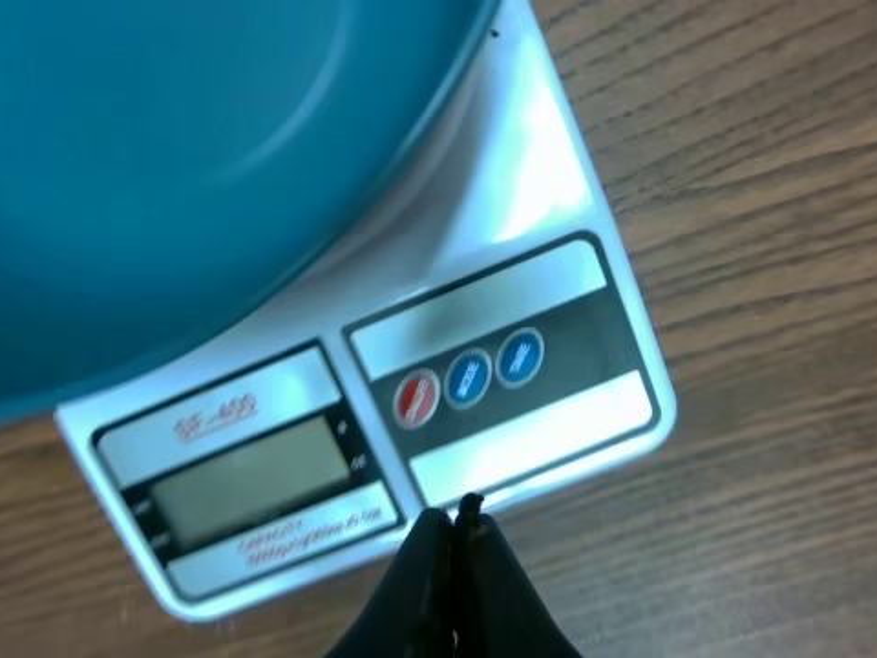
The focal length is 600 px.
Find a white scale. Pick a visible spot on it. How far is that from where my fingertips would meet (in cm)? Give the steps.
Where the fingertips would meet: at (458, 541), depth ≈ 9.5 cm
White scale: at (499, 366), depth ≈ 15.2 cm
Ahead = object depth - fingertip depth = 15.2 - 9.5 = 5.7 cm
Right of the fingertips ≈ 1.0 cm
Down from the fingertips ≈ -2.5 cm
Distance = sqrt(ahead^2 + right^2 + down^2) = sqrt(5.7^2 + 1.0^2 + (-2.5)^2) = 6.3 cm
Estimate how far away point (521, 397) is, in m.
0.153
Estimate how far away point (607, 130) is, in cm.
16.4
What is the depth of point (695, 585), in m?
0.174
